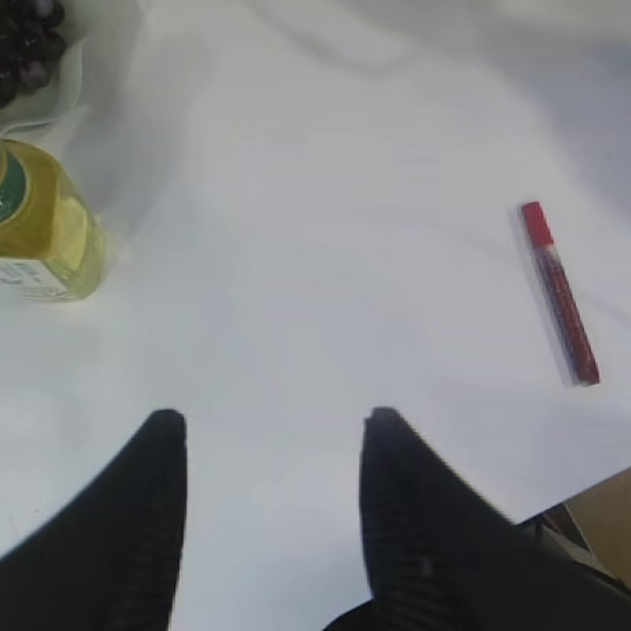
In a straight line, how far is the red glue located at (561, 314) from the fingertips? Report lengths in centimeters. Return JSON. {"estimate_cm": 40.1}
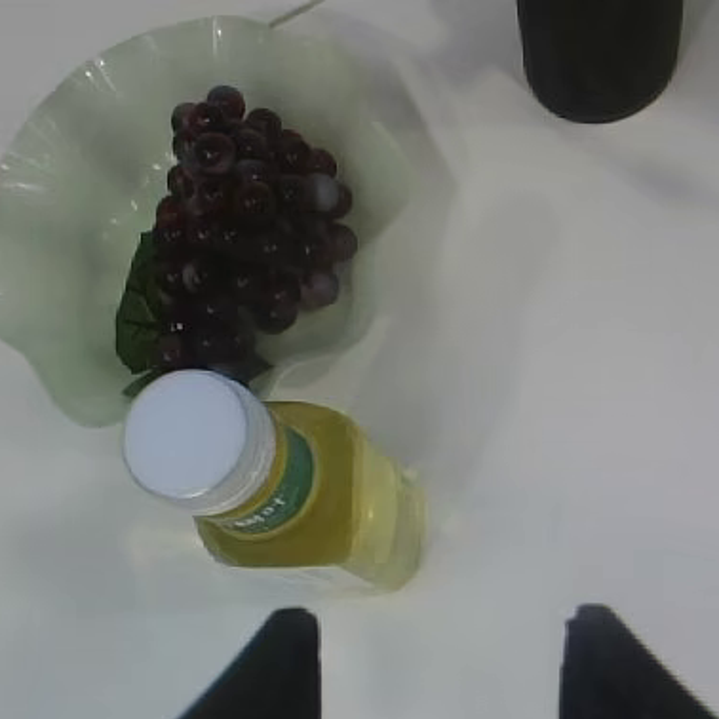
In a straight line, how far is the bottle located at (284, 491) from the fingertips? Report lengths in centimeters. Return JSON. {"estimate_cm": 18.1}
